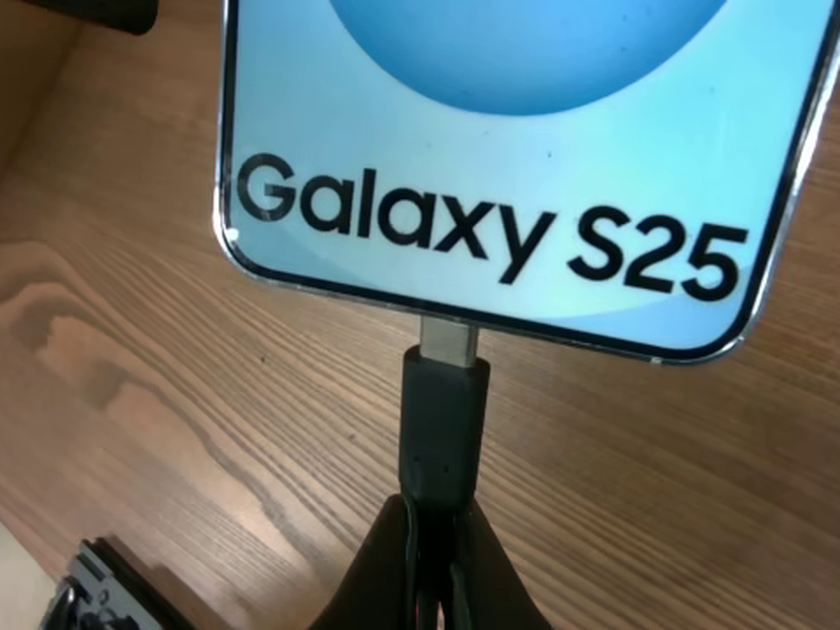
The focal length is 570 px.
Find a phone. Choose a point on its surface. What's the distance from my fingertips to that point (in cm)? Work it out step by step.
Where the fingertips would meet: at (432, 521), depth ≈ 9.5 cm
Phone: at (515, 165), depth ≈ 6.8 cm
Ahead = object depth - fingertip depth = 6.8 - 9.5 = -2.7 cm
Right of the fingertips ≈ 1.0 cm
Down from the fingertips ≈ -5.3 cm
Distance = sqrt(ahead^2 + right^2 + down^2) = sqrt((-2.7)^2 + 1.0^2 + (-5.3)^2) = 6.0 cm
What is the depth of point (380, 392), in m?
0.41
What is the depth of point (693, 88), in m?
0.06
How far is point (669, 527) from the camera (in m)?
0.32
